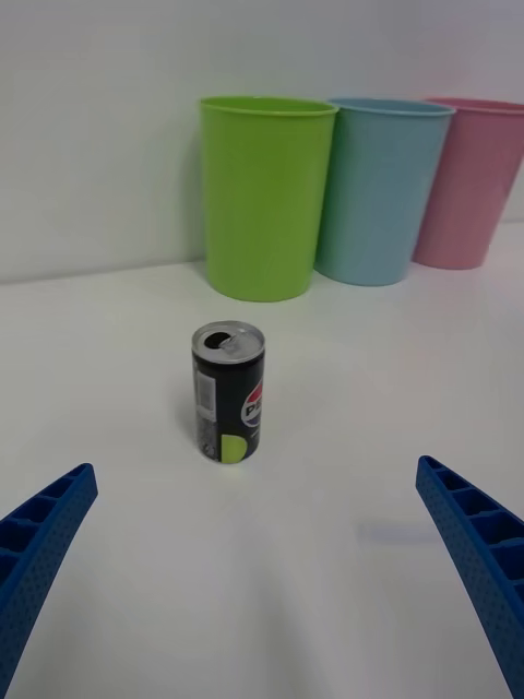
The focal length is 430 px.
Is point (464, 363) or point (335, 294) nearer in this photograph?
point (464, 363)

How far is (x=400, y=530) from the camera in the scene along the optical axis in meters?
0.305

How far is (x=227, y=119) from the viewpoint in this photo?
1.451 ft

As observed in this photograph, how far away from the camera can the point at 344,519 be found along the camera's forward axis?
310 millimetres

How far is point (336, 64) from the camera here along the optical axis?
58.3cm

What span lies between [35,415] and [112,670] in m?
0.225

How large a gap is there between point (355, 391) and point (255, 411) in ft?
0.450

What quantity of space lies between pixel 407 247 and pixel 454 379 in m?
0.233

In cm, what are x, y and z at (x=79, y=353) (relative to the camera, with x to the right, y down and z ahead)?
(-19.4, 0.2, 45.8)

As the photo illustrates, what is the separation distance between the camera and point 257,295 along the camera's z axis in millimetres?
558

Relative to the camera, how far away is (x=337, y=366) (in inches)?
17.99

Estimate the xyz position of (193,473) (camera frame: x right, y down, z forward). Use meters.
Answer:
(-0.052, 0.096, 0.338)

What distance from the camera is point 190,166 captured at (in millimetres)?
579

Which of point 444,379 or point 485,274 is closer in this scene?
point 444,379

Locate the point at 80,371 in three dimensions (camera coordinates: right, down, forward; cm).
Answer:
(-18.3, 2.0, 43.4)

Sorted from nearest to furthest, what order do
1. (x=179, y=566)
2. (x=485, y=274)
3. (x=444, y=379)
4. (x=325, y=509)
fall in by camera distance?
(x=179, y=566) < (x=325, y=509) < (x=444, y=379) < (x=485, y=274)

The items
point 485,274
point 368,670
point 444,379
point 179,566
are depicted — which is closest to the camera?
point 368,670

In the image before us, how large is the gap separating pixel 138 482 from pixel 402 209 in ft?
1.499

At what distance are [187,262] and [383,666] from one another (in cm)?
54.9

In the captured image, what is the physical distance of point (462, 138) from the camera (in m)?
0.571

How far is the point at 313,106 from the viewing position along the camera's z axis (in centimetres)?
53.7

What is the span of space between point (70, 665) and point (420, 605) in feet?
0.677

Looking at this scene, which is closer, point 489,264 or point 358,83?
point 358,83
